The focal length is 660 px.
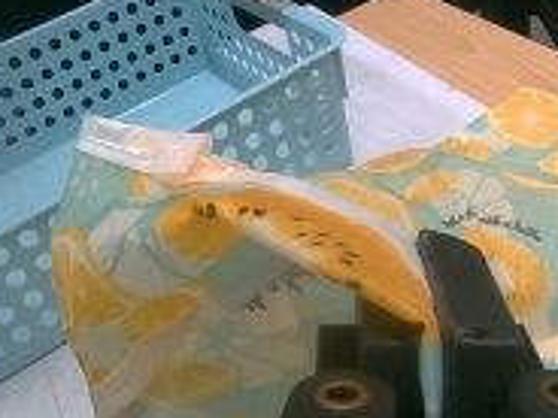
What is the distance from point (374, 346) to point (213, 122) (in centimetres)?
26.1

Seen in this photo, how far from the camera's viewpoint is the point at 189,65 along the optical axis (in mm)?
529

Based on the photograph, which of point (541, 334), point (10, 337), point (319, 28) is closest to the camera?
point (541, 334)

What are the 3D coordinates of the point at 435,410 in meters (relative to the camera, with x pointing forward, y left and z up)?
(0.079, -0.019, -0.025)

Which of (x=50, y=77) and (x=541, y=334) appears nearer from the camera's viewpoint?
(x=541, y=334)

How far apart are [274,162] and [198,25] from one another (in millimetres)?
198

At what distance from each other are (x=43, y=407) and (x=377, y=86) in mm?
291

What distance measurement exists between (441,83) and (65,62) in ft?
0.858

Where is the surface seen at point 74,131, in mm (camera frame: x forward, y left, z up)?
(505, 148, 55)

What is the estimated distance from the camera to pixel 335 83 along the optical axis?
358mm

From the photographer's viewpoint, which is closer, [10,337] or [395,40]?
[10,337]

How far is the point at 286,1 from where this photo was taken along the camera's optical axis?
39.9 centimetres

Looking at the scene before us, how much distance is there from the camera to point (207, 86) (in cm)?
52.3

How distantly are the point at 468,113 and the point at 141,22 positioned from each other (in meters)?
0.246

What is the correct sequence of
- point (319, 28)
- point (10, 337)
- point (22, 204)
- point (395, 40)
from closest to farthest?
point (10, 337), point (319, 28), point (22, 204), point (395, 40)

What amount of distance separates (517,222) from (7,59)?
34.7 centimetres

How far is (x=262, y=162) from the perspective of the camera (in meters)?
0.361

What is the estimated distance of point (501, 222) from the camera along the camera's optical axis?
1.026 feet

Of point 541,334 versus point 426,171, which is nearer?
point 541,334

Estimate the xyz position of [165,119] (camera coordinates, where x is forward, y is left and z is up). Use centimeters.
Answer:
(49.8, 8.1, 6.4)

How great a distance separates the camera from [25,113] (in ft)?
1.588

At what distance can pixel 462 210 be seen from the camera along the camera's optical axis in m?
0.321

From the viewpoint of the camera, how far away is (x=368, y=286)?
0.292 feet
